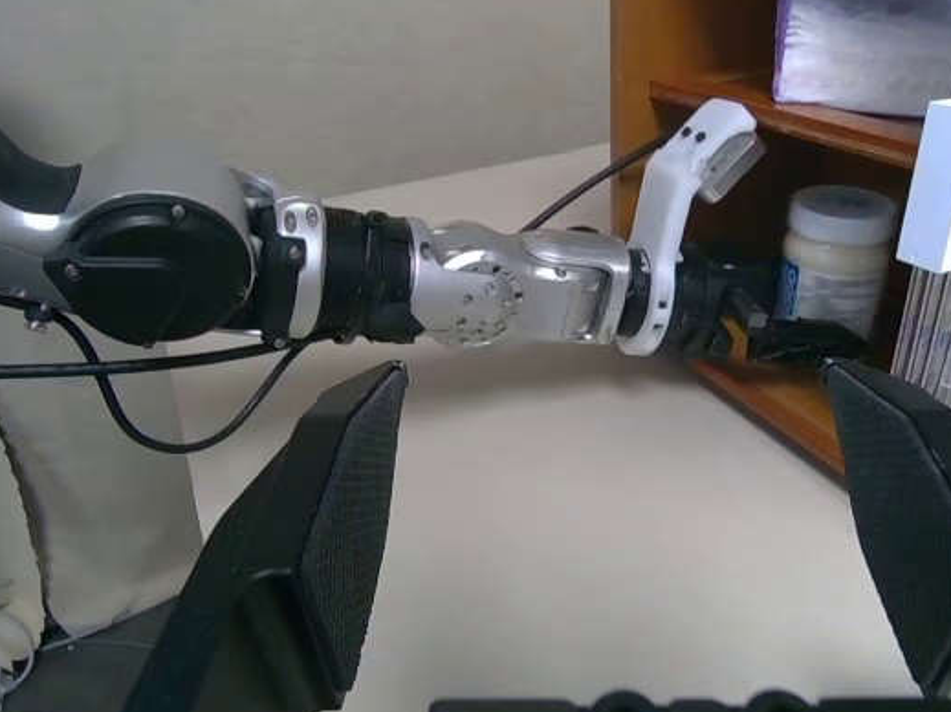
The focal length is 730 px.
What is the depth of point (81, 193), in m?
0.25
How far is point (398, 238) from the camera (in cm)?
32.0
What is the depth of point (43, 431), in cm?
100.4
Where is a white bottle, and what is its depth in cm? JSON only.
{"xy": [841, 233], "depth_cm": 33.4}
